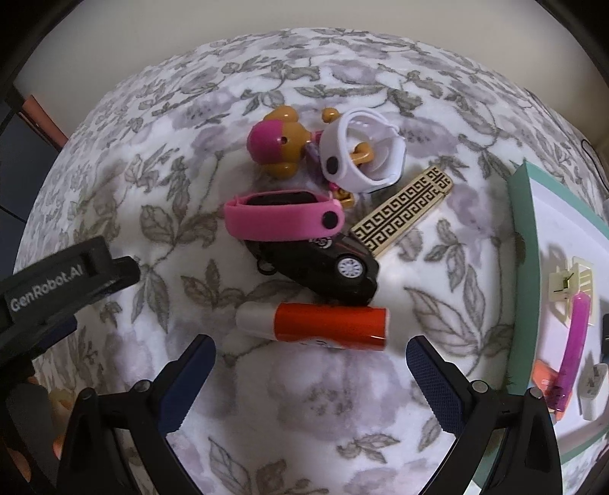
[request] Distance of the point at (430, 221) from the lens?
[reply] It's roughly 132 mm from the lens.
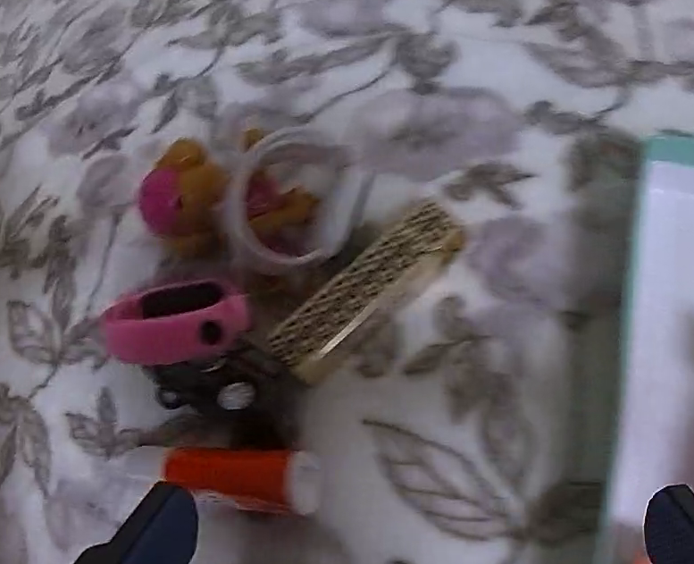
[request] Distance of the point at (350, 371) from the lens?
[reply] It's roughly 194 mm from the lens.
